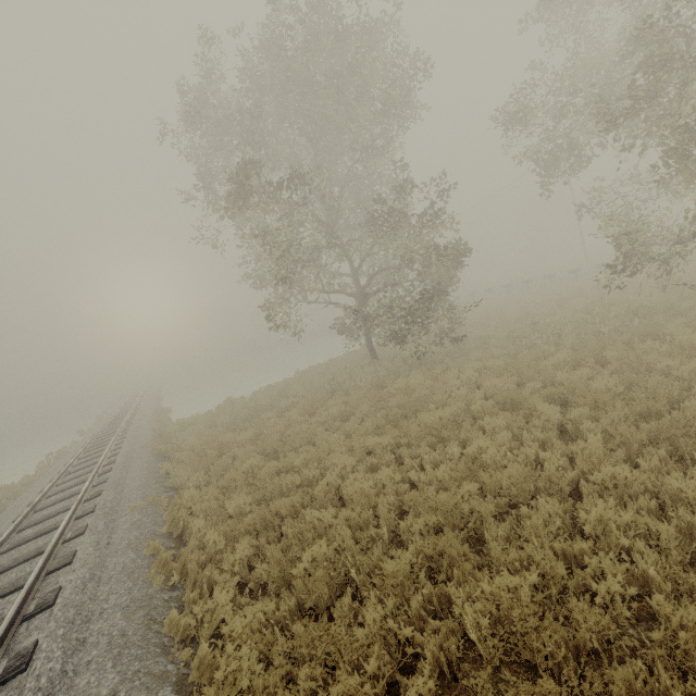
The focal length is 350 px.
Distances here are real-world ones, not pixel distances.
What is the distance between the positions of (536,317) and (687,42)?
10.9 m

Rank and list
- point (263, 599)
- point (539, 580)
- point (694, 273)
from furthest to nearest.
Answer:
point (694, 273)
point (263, 599)
point (539, 580)

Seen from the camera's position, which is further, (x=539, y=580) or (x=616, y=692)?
(x=539, y=580)

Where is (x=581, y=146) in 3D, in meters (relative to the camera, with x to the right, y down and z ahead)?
(9.92, -8.58, 14.80)

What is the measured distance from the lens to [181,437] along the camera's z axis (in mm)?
15656

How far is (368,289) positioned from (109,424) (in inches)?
881

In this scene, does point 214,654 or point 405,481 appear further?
point 405,481

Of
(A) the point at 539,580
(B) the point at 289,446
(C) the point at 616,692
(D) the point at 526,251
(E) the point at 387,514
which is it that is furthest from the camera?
(D) the point at 526,251

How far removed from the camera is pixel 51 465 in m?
20.4

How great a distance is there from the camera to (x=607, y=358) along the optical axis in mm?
9945

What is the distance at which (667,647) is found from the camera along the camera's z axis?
3.22m

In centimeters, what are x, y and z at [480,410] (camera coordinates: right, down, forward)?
(336, 159, 885)

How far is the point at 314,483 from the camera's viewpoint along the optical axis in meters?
7.95

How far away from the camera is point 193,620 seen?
4609 mm

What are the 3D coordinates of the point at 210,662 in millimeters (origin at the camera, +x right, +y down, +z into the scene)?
(-1638, 3750, 4145)

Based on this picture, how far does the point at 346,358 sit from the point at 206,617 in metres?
18.8

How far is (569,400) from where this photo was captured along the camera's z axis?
8234 millimetres

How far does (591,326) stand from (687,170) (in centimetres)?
503

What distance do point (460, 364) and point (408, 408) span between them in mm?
4509

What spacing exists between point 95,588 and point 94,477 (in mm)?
7951

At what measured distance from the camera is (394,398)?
11750 mm

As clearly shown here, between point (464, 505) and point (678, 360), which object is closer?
point (464, 505)
